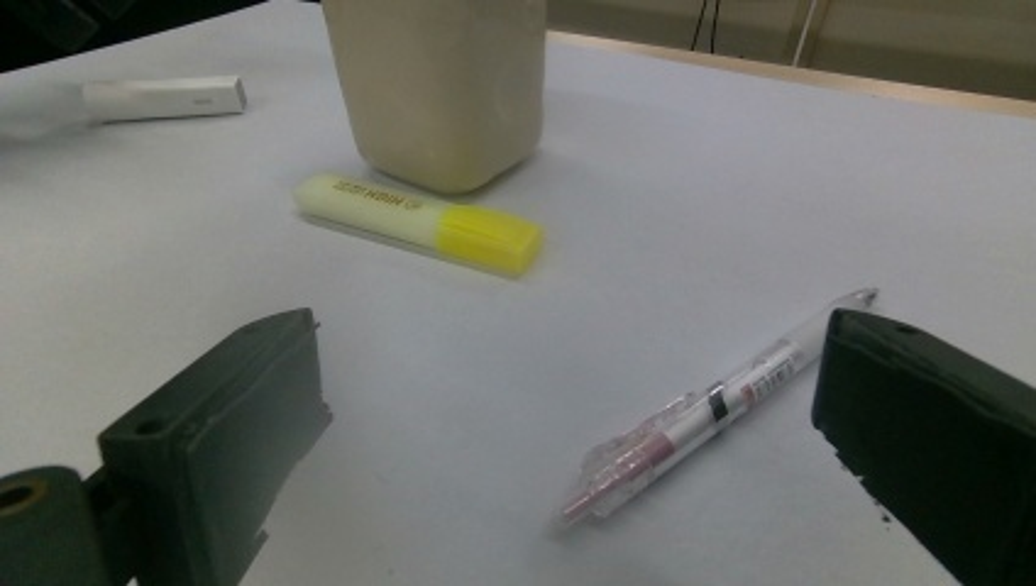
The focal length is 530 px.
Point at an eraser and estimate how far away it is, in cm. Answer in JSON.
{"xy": [199, 96], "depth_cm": 33.6}
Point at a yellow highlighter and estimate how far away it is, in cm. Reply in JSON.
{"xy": [477, 235], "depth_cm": 21.6}
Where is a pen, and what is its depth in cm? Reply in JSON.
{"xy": [624, 465], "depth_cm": 14.4}
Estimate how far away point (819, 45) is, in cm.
129.3
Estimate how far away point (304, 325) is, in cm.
7.9
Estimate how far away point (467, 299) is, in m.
0.207
